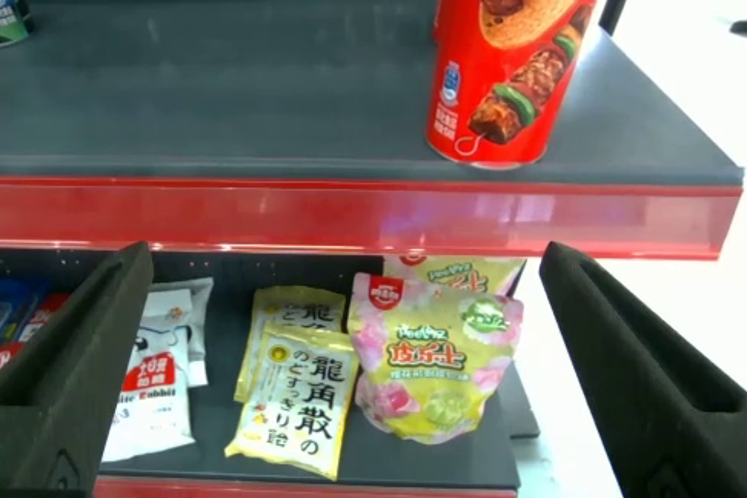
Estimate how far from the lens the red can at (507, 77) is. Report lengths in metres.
~0.230 metres
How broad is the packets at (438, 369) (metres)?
~0.163 metres
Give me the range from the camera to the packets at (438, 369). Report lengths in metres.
~0.545 metres
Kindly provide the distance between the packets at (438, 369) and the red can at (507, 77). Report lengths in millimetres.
~373 millimetres
